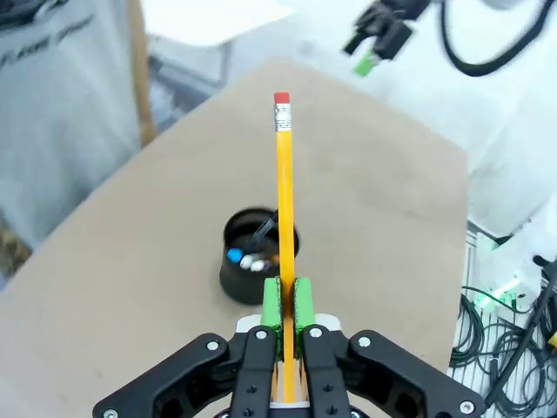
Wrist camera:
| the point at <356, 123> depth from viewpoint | 68.1cm |
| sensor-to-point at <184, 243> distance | 42.0cm |
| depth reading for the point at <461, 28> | 115.0cm |
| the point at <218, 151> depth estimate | 53.7cm |
